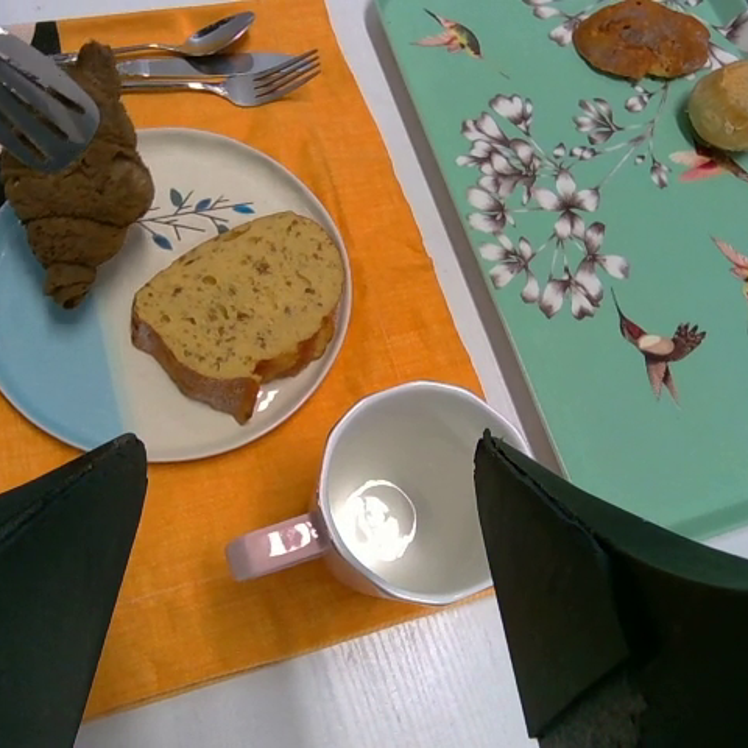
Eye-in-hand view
the slice at <239, 312> grasp width - 11.8 cm
depth to the thin silver utensil at <14, 92> - 26.8 cm
the slice at <239, 312> z-depth - 32.2 cm
